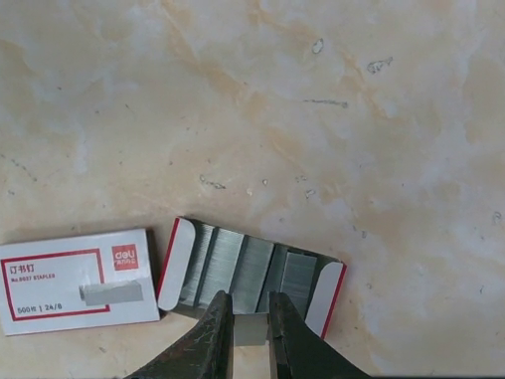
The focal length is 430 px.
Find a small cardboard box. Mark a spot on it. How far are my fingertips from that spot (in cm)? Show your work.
Where the fingertips would meet: pixel (256, 301), depth: about 14.9 cm
Small cardboard box: pixel (73, 283), depth: about 17.5 cm
Ahead = object depth - fingertip depth = 17.5 - 14.9 = 2.6 cm
Right of the fingertips: about -7.6 cm
Down from the fingertips: about -0.4 cm
Straight-line distance = sqrt(ahead^2 + right^2 + down^2) = sqrt(2.6^2 + (-7.6)^2 + (-0.4)^2) = 8.0 cm
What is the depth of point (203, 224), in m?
0.176
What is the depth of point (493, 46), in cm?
16.8
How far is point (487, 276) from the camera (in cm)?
18.0
